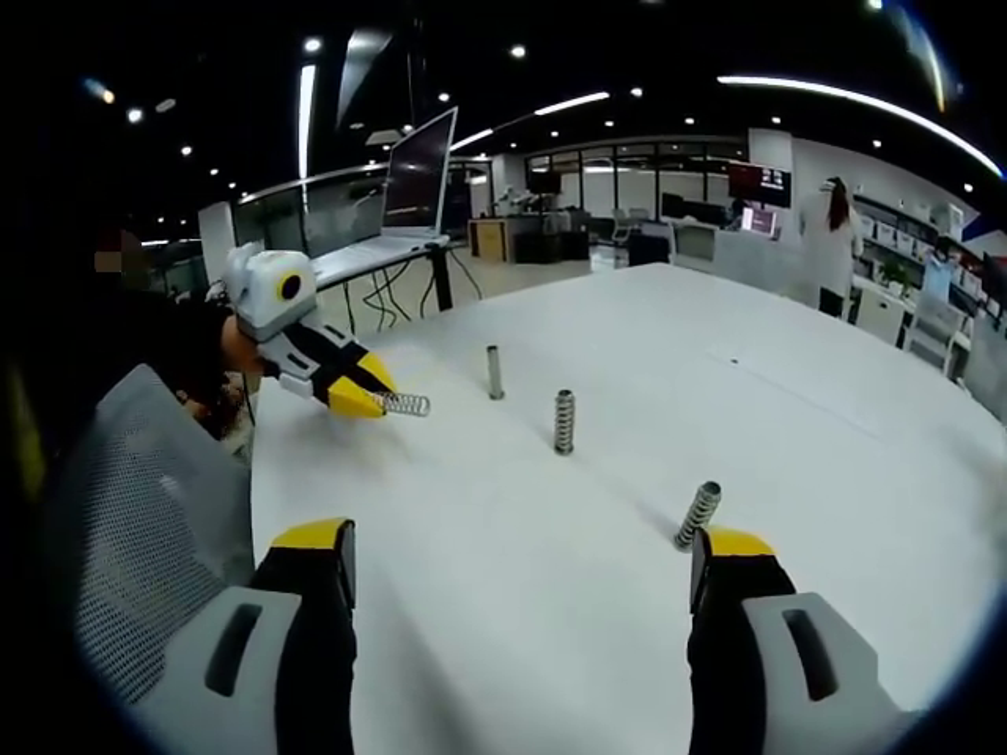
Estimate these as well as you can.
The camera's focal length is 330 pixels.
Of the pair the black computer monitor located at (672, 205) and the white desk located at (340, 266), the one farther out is the black computer monitor.
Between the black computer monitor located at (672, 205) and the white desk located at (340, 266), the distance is 520.8 cm.
